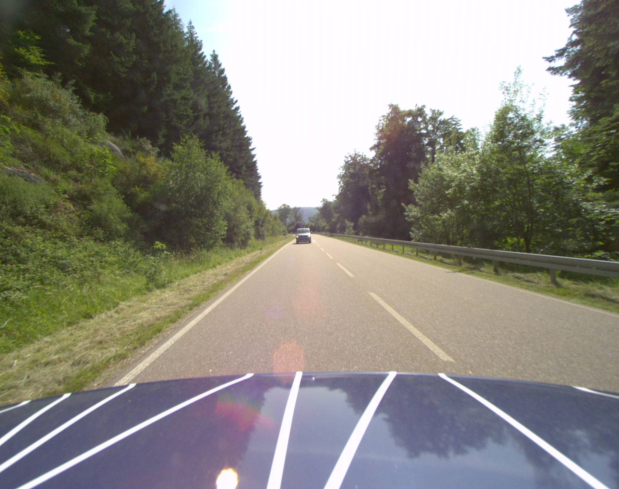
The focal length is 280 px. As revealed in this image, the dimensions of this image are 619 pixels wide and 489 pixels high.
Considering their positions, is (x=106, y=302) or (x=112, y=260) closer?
(x=106, y=302)

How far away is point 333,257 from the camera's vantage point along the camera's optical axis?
17.1 meters

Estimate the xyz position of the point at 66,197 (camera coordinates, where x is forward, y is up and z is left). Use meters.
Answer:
(10.20, 1.81, 9.27)

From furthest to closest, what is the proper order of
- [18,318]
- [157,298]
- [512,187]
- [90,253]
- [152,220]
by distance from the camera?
[152,220]
[512,187]
[90,253]
[157,298]
[18,318]

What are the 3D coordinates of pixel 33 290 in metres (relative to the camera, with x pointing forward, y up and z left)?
(5.97, -1.01, 6.12)

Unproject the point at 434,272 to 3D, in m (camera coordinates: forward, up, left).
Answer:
(10.66, -1.03, -4.68)

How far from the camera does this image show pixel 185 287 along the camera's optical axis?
853 cm

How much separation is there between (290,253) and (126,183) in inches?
424

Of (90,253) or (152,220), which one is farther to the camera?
(152,220)

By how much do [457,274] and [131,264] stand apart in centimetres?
1126

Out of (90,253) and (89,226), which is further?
(89,226)

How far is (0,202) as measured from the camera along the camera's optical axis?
718 cm

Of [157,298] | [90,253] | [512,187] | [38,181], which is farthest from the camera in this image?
[512,187]

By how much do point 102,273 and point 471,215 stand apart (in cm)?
1610

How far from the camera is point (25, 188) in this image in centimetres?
778

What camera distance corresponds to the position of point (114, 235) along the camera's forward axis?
10.0 m

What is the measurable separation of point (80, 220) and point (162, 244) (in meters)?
3.68

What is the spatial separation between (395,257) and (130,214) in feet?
46.1

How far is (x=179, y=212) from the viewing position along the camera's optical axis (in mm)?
14017

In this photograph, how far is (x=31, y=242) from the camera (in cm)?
745

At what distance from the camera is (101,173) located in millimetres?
11951

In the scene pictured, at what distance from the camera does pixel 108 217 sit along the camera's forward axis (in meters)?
9.80

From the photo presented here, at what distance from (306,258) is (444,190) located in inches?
407
